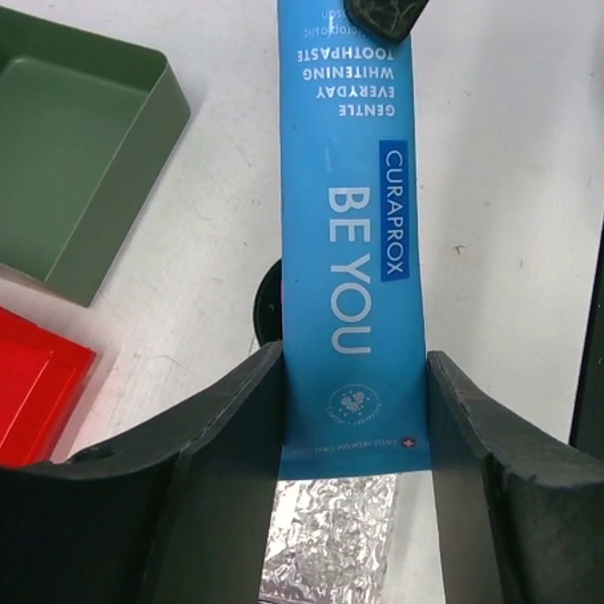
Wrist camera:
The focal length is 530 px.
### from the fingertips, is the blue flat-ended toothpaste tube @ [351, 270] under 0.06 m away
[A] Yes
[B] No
[A] Yes

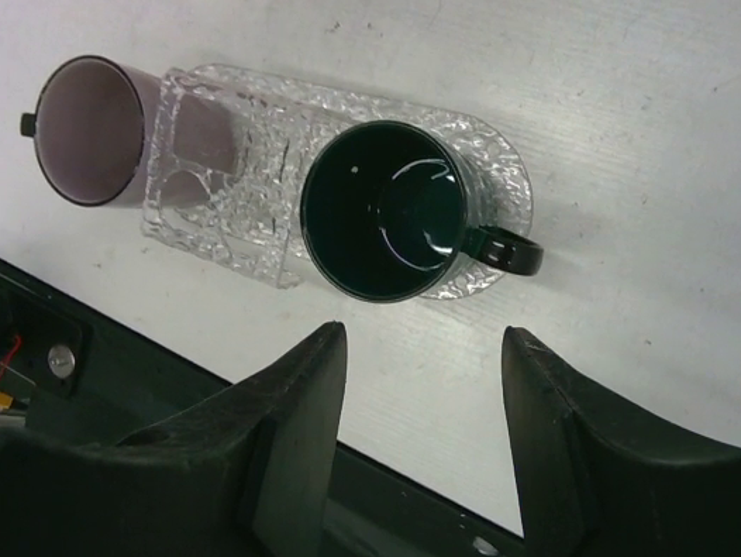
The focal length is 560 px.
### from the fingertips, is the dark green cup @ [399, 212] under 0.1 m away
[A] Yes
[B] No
[B] No

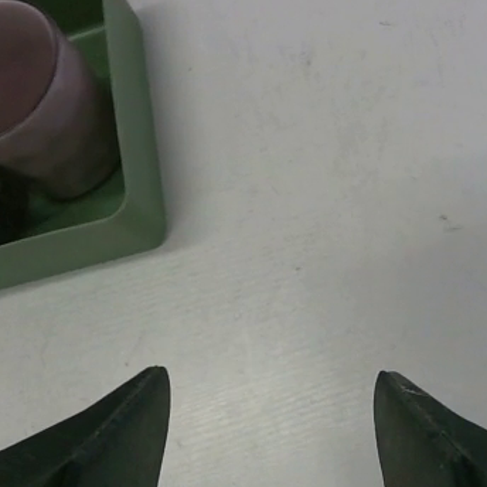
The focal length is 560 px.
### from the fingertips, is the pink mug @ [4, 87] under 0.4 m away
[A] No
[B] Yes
[B] Yes

